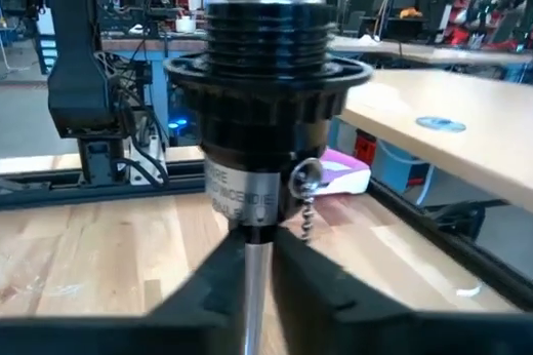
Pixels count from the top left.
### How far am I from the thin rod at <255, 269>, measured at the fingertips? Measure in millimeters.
10

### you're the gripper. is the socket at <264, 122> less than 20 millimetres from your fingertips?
nope

